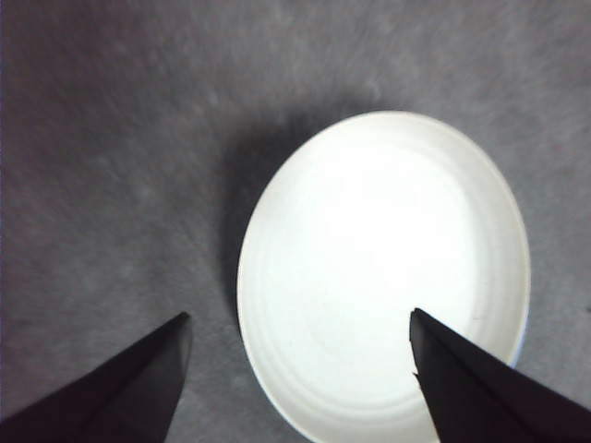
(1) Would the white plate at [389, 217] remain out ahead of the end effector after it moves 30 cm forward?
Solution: no
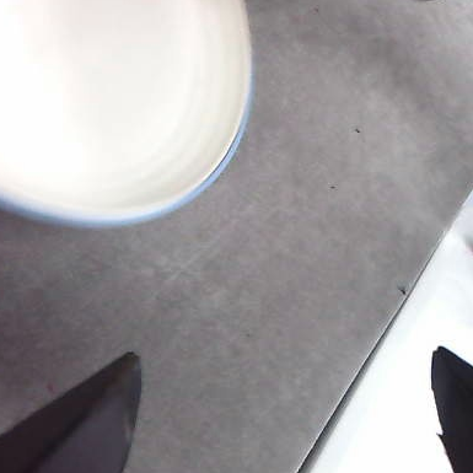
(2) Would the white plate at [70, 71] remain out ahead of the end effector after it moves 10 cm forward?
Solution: yes
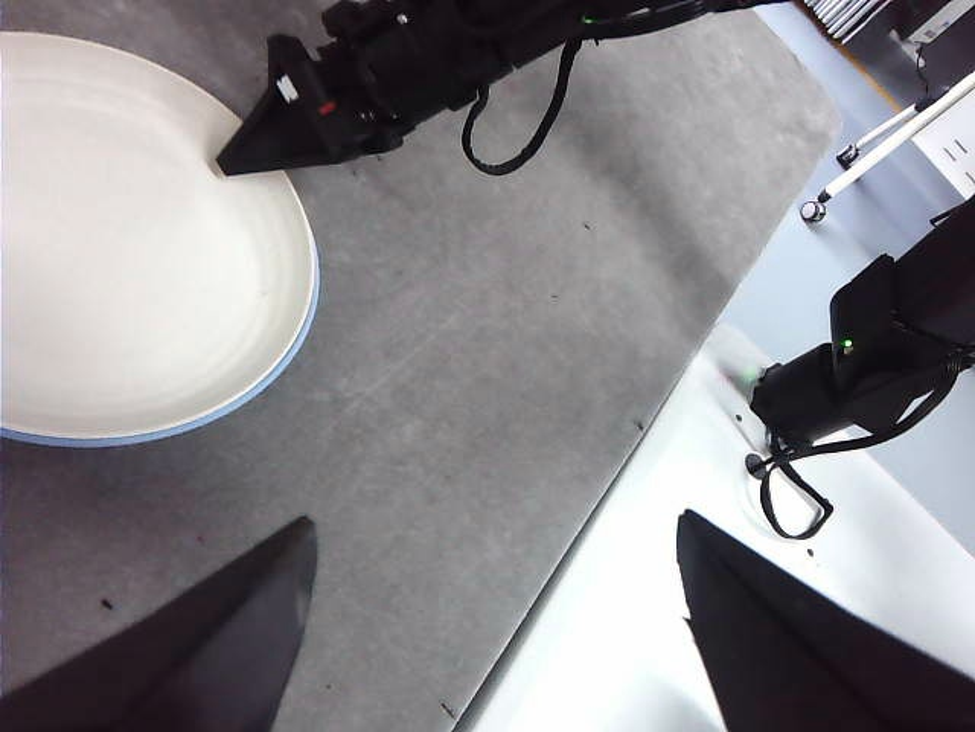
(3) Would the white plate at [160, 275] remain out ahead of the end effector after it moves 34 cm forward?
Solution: no
